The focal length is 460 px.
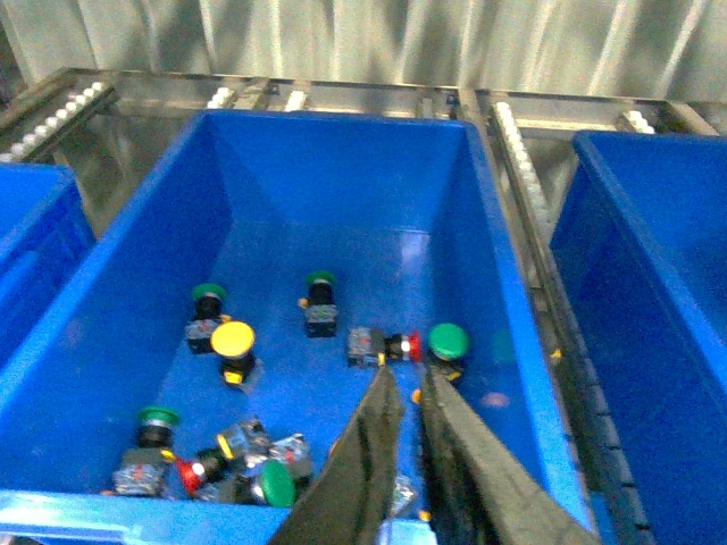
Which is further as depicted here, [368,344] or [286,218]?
[286,218]

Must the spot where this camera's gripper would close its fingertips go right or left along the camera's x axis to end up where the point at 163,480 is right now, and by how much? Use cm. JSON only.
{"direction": "left", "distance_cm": 17.7}

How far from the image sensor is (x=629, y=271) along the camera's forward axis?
440 millimetres

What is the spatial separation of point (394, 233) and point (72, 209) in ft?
1.398

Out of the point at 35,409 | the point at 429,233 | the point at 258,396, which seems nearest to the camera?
the point at 35,409

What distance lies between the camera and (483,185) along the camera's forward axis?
52.2 centimetres

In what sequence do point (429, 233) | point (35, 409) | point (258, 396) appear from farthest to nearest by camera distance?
point (429, 233) > point (258, 396) > point (35, 409)

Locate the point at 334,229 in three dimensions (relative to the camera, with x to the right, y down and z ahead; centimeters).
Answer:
(-4.4, -7.7, 70.7)

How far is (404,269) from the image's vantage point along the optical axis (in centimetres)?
64.4

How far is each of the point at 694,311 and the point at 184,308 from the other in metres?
0.502

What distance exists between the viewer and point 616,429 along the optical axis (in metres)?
0.448

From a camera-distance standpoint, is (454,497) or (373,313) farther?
(373,313)

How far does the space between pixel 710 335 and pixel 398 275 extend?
0.369 metres

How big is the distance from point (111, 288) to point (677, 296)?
1.547 feet

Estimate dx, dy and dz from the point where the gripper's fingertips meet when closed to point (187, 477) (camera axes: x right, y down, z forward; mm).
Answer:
(-152, 141, 267)

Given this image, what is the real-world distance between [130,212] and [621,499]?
0.528 m

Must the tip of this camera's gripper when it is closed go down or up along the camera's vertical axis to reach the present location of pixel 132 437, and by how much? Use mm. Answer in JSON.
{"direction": "down", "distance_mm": 125}

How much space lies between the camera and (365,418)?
0.259ft

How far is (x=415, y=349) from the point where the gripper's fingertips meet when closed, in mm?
420

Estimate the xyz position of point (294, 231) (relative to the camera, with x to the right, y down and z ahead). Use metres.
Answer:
(-0.105, -0.074, 0.700)

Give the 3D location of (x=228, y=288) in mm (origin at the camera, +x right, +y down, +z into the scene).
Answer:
(-176, 13, 595)

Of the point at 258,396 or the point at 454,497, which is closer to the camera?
the point at 454,497

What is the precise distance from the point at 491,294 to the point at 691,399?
0.170 m

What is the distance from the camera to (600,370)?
493 mm

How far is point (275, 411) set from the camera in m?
0.458

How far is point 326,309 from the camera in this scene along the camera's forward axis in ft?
1.771

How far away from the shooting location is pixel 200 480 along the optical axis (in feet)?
1.213
